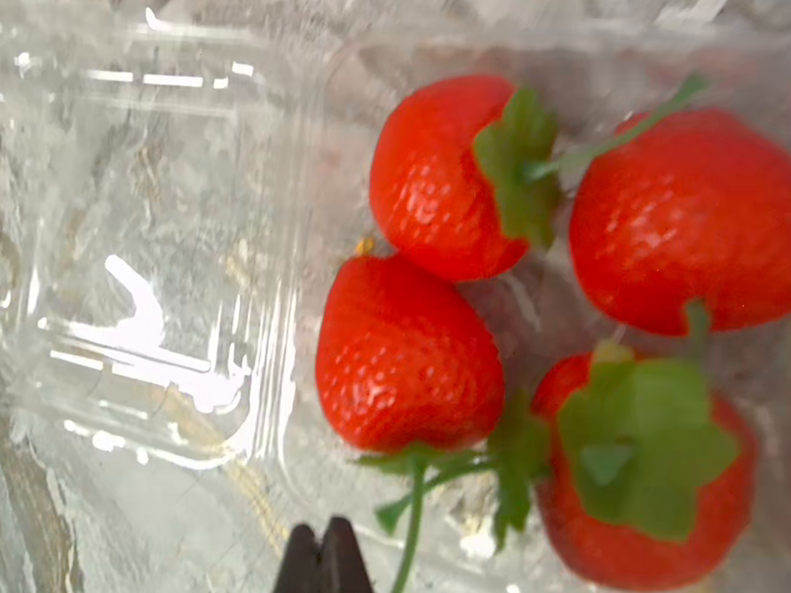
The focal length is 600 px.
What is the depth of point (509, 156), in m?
0.111
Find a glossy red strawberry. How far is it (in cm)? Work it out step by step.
Pixel: (409, 362)
Edge pixels: (316, 356), (496, 349)
Size in pixels = √((496 - 316)² + (356 - 349)²) = 180 px
Actual size ≈ 3.9 cm
Depth = focal length × actual size / size in pixels = 600 × 3.9 / 180 = 13.0 cm
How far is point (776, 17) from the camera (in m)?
0.122
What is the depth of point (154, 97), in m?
0.190
